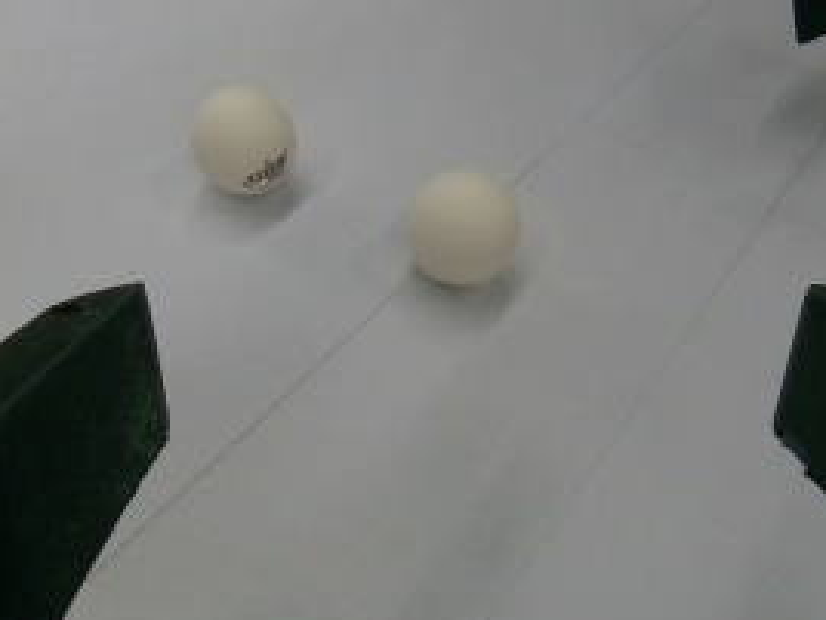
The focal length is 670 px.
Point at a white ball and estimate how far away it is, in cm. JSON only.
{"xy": [245, 134], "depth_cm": 24.3}
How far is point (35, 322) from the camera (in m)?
0.079
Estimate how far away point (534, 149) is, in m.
0.296
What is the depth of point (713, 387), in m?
0.226
